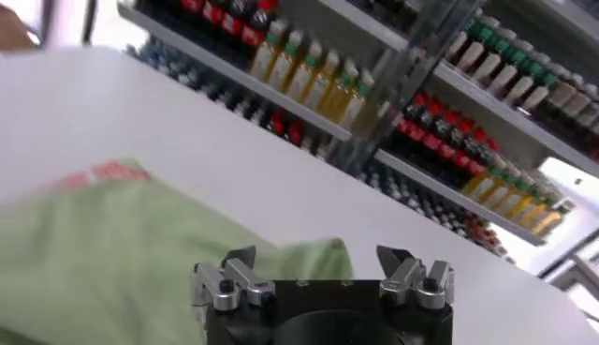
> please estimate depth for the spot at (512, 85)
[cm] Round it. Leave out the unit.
109
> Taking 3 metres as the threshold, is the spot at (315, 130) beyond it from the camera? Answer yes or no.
no
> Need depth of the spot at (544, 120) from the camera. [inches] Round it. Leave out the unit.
45
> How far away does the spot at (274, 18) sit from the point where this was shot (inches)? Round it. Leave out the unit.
42
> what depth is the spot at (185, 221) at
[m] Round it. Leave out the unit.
0.34
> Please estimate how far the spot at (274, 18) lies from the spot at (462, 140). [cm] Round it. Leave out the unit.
82
